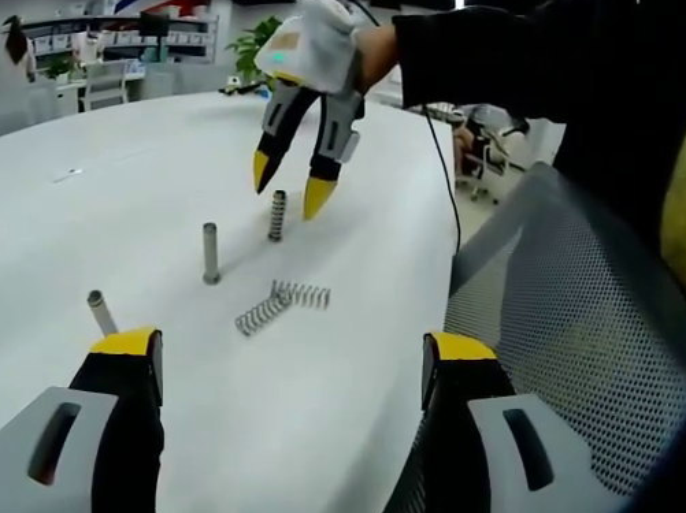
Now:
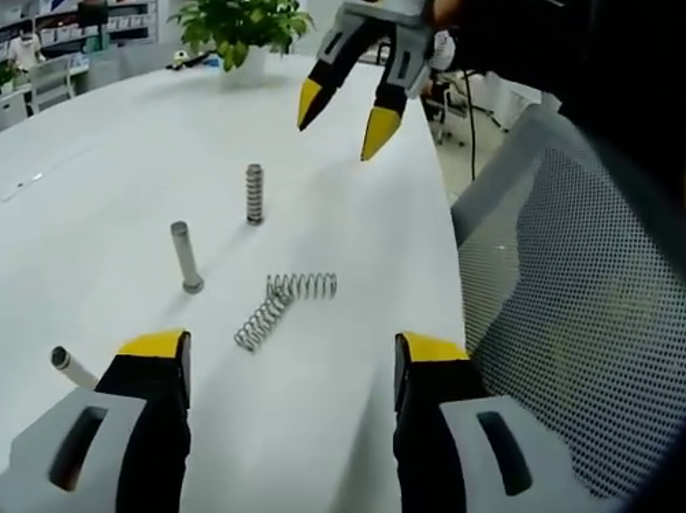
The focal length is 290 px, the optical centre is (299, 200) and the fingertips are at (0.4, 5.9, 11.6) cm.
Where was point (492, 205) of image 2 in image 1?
[491, 253]
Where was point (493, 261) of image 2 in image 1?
[482, 301]
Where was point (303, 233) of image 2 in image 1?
[314, 254]
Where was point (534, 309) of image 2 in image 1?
[511, 344]
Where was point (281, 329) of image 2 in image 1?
[278, 325]
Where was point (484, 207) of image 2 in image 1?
[484, 254]
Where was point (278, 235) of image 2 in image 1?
[293, 253]
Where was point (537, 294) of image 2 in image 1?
[515, 331]
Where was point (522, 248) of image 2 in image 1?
[507, 289]
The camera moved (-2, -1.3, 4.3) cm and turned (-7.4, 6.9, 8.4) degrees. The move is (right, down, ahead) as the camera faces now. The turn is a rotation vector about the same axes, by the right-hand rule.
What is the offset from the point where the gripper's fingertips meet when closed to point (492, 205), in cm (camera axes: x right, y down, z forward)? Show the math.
Match in image 1: (491, 253)
Lens distortion: large, but it mostly cancels out here
Corrected for the turn = (491, 253) rotated by (7.4, -6.9, -8.4) degrees = (445, 189)
Parallax in x = 445 - 492 = -47 px
Pixels from centre = 445 - 299 = 146 px
Depth = (focal length * move right - pixels from centre * move ahead) / parallax = (290 * (-2) - 146 * 4.3) / (-47) = (-580 - 627.8) / (-47) = -1207.8 / (-47) = 25.7 cm
Right of the camera: about 20.3 cm
Down from the camera: about 0.5 cm
Offset = (right, down, depth) - fingertips = (20.3, 0.5, 25.7) - (0.4, 5.9, 11.6) = (19.9, -5.4, 14.1) cm
Would the fingertips close on that exact spot? no
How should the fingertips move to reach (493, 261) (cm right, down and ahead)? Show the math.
Match in image 1: (482, 301)
Lens distortion: large, but it mostly cancels out here
Corrected for the turn = (482, 301) rotated by (7.4, -6.9, -8.4) degrees = (441, 233)
Parallax in x = 441 - 493 = -52 px
Pixels from centre = 441 - 299 = 142 px
Depth = (focal length * move right - pixels from centre * move ahead) / parallax = (290 * (-2) - 142 * 4.3) / (-52) = (-580 - 610.6) / (-52) = -1190.6 / (-52) = 22.9 cm
Right of the camera: about 18.6 cm
Down from the camera: about 5.9 cm
Offset = (right, down, depth) - fingertips = (18.6, 5.9, 22.9) - (0.4, 5.9, 11.6) = (18.2, 0.0, 11.3) cm
Would the fingertips close on that exact spot? no
